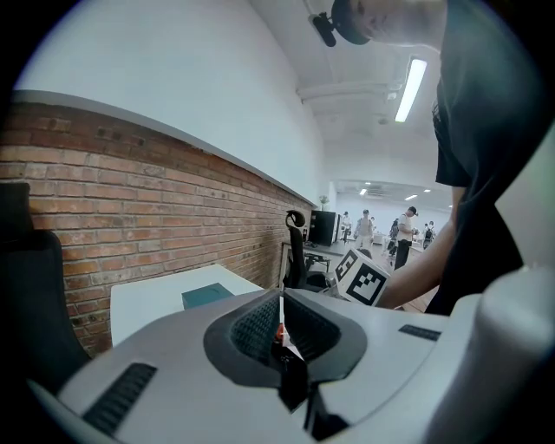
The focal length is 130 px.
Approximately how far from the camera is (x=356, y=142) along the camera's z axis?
2.577m

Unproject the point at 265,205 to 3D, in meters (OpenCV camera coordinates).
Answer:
(-0.137, -0.183, 1.328)

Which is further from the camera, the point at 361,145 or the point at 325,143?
the point at 325,143

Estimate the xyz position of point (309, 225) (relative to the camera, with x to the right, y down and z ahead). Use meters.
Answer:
(0.442, 0.044, 1.899)

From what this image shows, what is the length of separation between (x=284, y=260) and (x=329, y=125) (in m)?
2.852

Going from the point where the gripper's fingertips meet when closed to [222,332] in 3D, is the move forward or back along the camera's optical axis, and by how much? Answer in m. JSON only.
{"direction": "back", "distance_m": 0.064}

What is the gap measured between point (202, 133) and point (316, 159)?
240.3 centimetres

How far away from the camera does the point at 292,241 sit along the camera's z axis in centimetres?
121.9

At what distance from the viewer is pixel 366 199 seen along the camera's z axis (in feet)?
12.866

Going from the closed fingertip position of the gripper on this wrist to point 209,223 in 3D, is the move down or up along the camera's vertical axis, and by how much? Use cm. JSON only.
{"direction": "up", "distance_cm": 5.1}

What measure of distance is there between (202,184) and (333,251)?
1.503 metres

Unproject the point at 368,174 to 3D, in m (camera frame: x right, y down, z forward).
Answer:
(2.040, -1.098, 2.540)

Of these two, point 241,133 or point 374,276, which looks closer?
point 374,276

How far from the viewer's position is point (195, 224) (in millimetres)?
695

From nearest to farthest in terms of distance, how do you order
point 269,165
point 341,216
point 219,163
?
1. point 219,163
2. point 269,165
3. point 341,216

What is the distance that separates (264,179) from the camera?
1258 mm

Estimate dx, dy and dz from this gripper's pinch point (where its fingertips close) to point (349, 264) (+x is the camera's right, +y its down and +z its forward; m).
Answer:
(0.110, 0.017, 0.087)

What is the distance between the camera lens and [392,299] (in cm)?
16.9

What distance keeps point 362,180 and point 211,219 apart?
3127mm

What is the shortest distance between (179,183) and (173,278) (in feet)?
1.628

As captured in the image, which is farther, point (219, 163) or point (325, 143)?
point (325, 143)

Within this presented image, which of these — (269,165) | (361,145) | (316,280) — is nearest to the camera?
(269,165)

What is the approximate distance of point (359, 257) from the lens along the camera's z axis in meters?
0.179

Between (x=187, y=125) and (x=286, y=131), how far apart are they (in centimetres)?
111.6

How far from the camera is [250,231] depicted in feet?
3.809

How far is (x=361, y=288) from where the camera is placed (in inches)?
6.53

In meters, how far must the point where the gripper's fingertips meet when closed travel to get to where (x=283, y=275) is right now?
1.829
